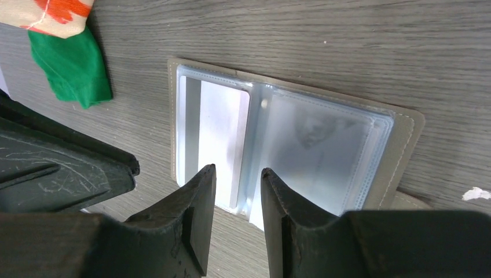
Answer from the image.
Tell me how far into the scene the green cloth seen at <67, 57> sits, measured from the camera. Give it in m.
=> 0.229
How far to the side of the end effector does the green cloth seen at <67, 57> lie, in m? Use signs: + is right.
=> -0.159
